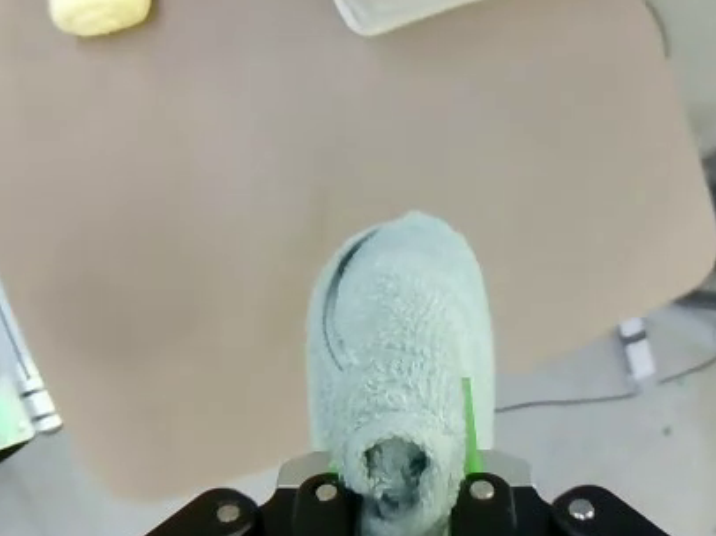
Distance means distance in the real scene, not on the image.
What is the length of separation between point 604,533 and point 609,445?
160.2 cm

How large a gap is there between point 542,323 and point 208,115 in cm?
31.8

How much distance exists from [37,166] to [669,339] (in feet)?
4.883

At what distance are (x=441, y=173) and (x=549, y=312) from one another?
14.7cm

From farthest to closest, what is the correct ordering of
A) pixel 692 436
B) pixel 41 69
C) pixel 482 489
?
pixel 692 436
pixel 41 69
pixel 482 489

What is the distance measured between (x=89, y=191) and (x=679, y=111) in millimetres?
503

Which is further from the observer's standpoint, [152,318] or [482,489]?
[152,318]

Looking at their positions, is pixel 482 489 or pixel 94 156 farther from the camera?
pixel 94 156

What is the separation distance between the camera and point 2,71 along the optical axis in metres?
0.463

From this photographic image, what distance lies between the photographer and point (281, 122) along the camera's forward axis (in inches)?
18.99

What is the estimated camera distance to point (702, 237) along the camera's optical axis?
0.515m

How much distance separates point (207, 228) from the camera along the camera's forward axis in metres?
0.491

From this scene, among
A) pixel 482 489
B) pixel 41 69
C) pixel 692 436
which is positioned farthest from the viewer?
pixel 692 436

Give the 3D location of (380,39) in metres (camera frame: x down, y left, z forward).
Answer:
(-0.178, -0.016, 0.478)

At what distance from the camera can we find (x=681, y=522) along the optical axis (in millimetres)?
1566

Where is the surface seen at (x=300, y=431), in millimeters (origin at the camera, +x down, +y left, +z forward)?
(135, 48, 518)

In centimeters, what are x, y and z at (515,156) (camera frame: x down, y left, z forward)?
(-8.9, -12.6, 49.6)

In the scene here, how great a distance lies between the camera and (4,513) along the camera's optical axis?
144.2cm

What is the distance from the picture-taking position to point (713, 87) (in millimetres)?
1402

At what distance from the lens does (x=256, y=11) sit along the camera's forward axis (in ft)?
1.540

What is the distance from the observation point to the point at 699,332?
3.540 ft

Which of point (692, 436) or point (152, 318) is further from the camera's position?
point (692, 436)

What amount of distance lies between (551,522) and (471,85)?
0.435 m
